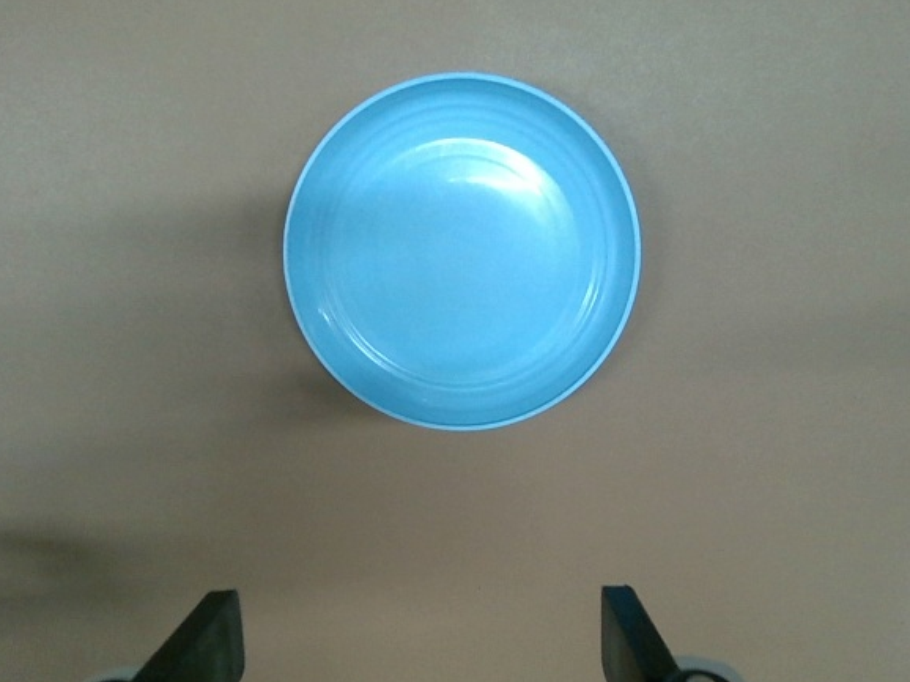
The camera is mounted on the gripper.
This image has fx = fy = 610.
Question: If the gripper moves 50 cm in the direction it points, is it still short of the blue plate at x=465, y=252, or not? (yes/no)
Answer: no

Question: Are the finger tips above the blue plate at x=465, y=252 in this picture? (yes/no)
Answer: no

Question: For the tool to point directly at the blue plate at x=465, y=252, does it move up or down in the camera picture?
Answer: up

